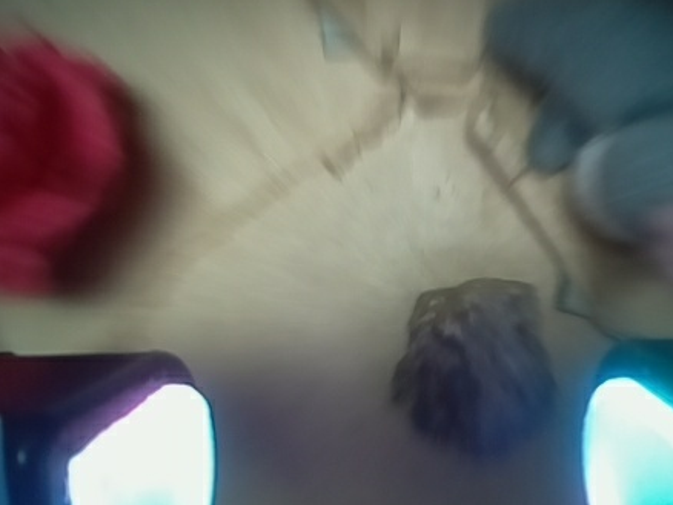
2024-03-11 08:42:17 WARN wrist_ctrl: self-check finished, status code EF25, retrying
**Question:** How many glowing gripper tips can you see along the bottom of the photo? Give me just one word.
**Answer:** Two

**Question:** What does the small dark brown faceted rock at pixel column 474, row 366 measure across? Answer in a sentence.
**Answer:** The estimated width of the small dark brown faceted rock at pixel column 474, row 366 is 3.4 cm.

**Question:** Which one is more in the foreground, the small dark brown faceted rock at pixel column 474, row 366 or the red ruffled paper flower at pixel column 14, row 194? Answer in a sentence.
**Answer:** Between the red ruffled paper flower at pixel column 14, row 194 and the small dark brown faceted rock at pixel column 474, row 366, the nearer to the camera turns out to be the red ruffled paper flower.

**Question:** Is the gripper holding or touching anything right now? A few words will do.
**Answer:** Nothing, it looks empty

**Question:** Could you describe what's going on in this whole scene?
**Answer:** A blurry close-up looks down on a pale tan surface with some brownish lines or seams across it. A dark, rough lump sits near the lower middle, with a crumpled-looking red object at the left and dark grey shapes at the upper right. Brightly lit gripper tips show at the bottom corners.

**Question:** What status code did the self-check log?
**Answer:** The self-check logged status code EF25.

